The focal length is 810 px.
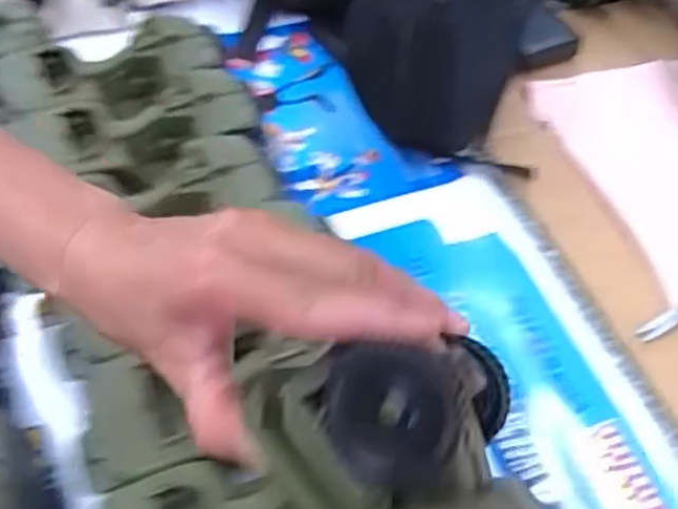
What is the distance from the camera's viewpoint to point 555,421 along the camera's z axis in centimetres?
53.6

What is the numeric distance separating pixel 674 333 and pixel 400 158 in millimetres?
262

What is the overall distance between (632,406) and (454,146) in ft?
0.835

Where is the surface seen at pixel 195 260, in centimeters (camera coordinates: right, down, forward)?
(-4.8, 0.2, 27.6)

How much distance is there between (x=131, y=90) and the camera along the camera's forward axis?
2.203 feet

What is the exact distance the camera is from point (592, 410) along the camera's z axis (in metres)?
0.545

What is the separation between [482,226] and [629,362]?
6.16 inches

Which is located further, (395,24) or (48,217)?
(395,24)

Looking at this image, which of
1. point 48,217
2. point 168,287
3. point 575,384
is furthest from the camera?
point 575,384

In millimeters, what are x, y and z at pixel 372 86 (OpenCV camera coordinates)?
(29, -145, 698)

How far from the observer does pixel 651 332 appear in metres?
0.575

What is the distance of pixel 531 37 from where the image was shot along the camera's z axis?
0.749 metres

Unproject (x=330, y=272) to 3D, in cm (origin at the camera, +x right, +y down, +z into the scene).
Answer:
(-0.3, 0.6, 27.3)

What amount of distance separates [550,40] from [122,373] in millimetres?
505

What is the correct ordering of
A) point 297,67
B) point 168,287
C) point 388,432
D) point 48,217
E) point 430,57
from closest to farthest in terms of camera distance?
1. point 388,432
2. point 168,287
3. point 48,217
4. point 430,57
5. point 297,67

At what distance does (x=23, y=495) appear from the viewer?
44.5 cm

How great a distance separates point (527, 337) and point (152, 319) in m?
0.355

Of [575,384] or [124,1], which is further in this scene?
[124,1]

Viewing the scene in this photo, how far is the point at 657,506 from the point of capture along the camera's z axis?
50.4 centimetres

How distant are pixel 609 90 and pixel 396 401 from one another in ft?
1.905

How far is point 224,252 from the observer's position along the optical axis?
0.904ft

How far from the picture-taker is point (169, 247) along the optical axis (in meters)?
0.286

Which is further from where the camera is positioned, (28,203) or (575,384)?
(575,384)
